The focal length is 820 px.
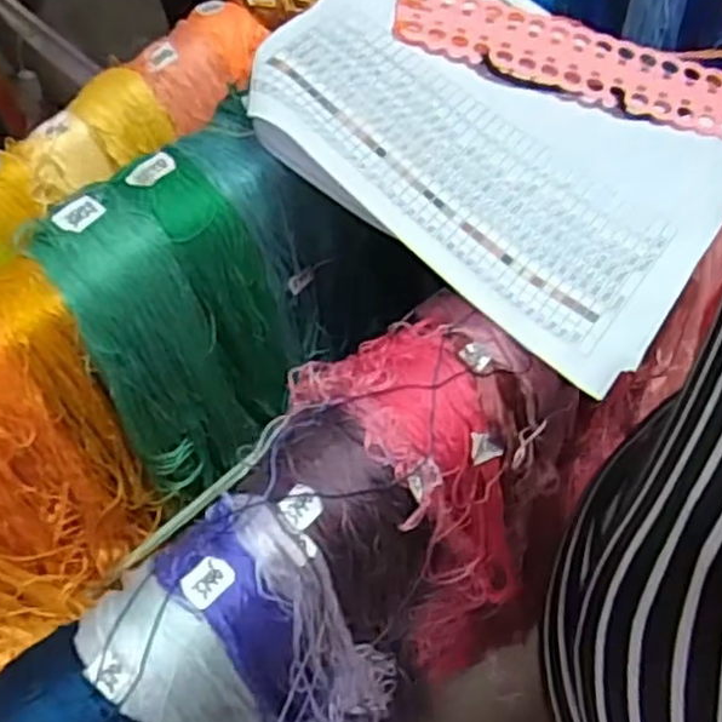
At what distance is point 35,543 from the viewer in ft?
1.737

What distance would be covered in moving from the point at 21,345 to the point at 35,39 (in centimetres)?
126.4

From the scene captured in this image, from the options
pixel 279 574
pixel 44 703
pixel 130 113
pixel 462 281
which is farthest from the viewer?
pixel 130 113

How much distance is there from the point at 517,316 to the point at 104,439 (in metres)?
0.281

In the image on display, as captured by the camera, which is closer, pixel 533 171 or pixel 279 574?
pixel 279 574

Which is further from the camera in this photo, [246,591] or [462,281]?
[462,281]

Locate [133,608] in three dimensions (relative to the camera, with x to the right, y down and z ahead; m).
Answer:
(-0.118, 0.128, 0.419)

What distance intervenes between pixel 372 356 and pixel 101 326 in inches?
6.34

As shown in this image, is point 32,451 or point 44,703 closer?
point 44,703

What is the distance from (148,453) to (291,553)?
177 millimetres

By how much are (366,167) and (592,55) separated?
0.655 ft

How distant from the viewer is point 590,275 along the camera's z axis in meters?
0.509

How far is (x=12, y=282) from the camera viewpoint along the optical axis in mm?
475

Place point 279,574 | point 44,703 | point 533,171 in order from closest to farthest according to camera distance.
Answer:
point 44,703 < point 279,574 < point 533,171

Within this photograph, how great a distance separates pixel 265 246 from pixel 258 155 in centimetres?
5.8

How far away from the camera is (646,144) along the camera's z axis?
1.838 feet

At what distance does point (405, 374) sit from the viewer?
0.480 m

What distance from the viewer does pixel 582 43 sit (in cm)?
58.4

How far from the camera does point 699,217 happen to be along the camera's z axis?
52.8cm

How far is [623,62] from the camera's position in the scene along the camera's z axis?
0.579 meters

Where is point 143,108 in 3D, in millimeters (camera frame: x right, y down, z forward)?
(-177, -205, 688)

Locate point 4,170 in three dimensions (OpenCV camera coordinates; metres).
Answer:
(-0.279, -0.148, 0.657)

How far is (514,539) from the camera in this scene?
0.727 metres
